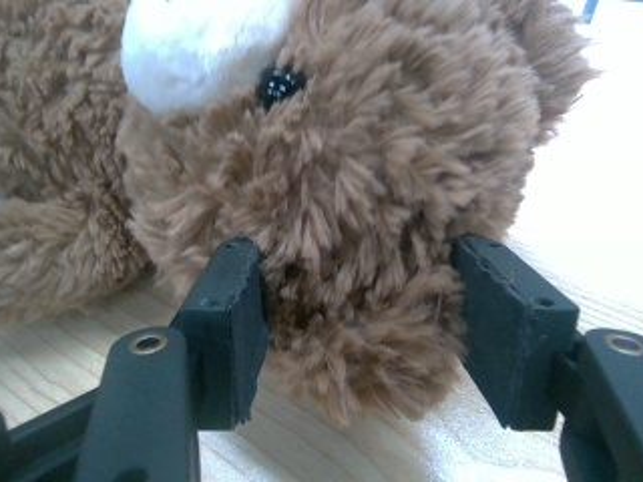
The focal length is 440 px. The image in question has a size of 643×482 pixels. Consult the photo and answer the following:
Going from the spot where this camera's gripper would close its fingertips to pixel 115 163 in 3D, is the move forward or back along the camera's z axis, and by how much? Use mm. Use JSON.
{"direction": "forward", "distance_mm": 46}

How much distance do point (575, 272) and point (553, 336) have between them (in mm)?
127

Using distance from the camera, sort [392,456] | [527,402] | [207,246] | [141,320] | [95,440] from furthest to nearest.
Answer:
[141,320] > [392,456] > [207,246] > [527,402] > [95,440]

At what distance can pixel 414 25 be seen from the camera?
0.086m

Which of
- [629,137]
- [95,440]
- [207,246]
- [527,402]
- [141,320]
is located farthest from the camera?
[629,137]

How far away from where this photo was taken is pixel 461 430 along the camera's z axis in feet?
0.444

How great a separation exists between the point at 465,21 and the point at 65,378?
0.167 m

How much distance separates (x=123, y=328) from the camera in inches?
6.67

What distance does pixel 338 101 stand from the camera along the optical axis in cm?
8.4

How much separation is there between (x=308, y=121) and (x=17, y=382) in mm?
148

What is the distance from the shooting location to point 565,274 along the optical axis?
17.7 centimetres

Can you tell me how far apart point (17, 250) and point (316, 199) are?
0.118 m

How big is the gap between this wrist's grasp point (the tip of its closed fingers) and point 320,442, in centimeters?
6.1

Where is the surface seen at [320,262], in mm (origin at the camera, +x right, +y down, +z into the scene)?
(0, 4, 87)

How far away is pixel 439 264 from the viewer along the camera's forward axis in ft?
0.301

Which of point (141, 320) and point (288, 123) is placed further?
point (141, 320)

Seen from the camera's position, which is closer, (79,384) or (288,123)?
(288,123)

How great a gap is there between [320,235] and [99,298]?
13.5 cm

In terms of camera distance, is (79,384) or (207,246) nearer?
(207,246)

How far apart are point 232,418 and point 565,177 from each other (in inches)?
8.40

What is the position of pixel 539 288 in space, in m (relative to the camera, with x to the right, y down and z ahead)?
(0.038, 0.008, 0.075)

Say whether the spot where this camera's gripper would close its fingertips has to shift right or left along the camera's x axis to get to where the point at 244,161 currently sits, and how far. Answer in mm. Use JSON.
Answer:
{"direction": "left", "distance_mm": 24}

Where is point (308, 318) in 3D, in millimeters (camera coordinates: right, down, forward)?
(-3, 16, 91)

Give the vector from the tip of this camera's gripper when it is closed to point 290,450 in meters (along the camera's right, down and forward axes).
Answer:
(-0.018, 0.058, 0.021)

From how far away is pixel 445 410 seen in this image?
14.0 cm

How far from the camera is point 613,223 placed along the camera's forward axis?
0.197 meters

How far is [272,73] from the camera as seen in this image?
3.46 inches
